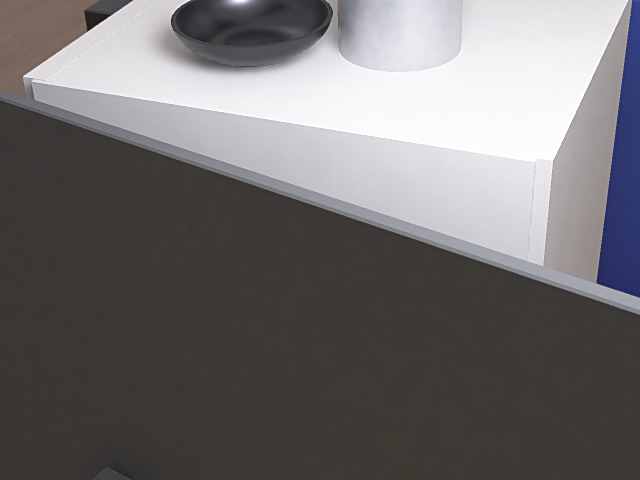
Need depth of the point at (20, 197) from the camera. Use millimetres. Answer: 517 mm
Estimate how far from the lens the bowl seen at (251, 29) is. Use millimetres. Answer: 720 mm
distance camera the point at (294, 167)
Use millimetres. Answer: 630 mm
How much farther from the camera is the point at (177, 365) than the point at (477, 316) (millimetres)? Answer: 125 mm
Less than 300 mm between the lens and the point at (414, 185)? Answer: No
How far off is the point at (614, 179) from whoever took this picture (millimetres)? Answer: 1113 mm
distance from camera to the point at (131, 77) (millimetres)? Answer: 673 mm
